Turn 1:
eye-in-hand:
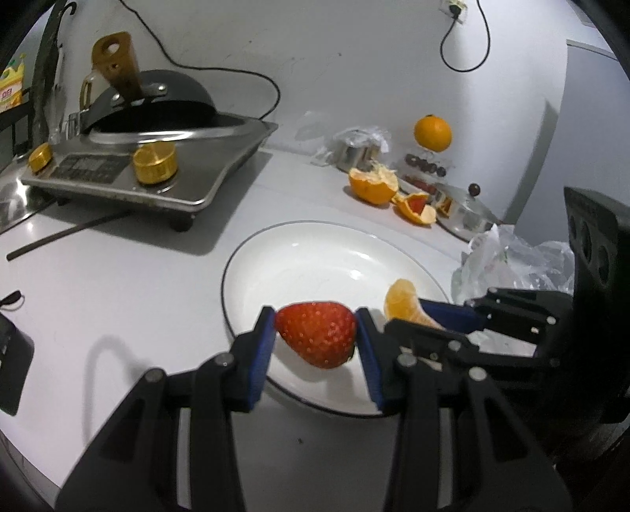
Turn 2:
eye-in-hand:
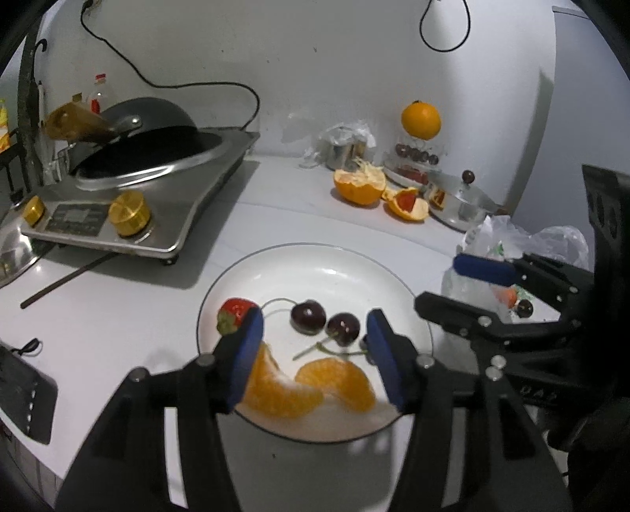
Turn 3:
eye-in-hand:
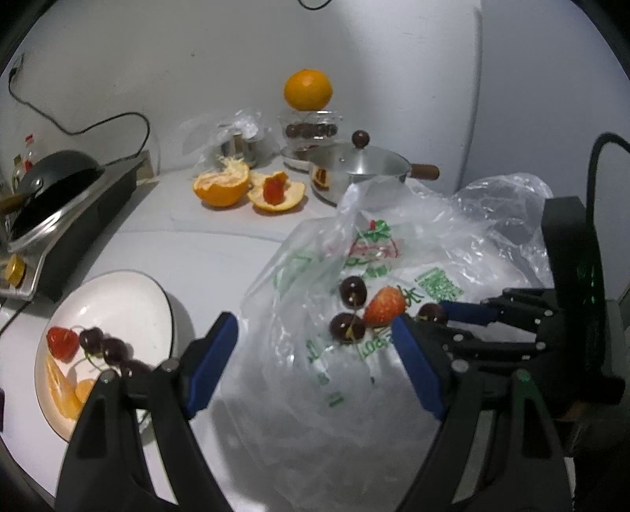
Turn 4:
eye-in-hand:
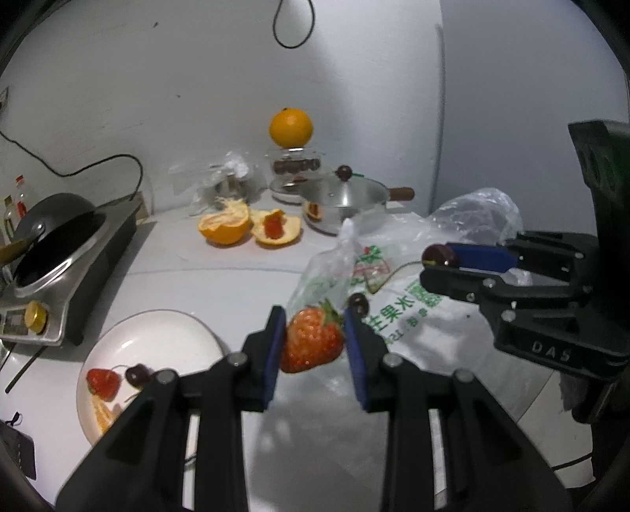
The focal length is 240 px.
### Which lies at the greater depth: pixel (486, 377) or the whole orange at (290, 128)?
the whole orange at (290, 128)

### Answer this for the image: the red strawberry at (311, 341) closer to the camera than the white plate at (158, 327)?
yes

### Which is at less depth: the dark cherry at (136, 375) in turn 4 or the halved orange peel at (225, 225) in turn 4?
the dark cherry

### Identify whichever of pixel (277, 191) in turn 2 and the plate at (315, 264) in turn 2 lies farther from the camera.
pixel (277, 191) in turn 2

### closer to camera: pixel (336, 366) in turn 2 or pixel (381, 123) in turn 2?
pixel (336, 366) in turn 2

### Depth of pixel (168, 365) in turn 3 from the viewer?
6.9 centimetres

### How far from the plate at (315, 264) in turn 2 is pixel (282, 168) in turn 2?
35.4 centimetres

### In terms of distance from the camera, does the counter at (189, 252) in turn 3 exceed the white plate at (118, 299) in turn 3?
yes

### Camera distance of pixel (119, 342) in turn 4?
19.9 centimetres

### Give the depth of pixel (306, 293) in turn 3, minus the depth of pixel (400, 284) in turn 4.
-13.3 centimetres

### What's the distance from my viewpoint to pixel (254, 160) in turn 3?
50.2 centimetres

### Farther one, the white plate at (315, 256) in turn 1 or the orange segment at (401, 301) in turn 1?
the white plate

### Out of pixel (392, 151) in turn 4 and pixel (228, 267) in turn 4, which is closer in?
pixel (228, 267) in turn 4

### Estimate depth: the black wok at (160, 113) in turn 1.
26.0 centimetres

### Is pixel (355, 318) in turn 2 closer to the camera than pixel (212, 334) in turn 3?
no

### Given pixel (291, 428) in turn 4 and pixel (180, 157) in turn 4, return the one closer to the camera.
pixel (291, 428) in turn 4

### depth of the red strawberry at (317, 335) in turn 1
10.0 centimetres

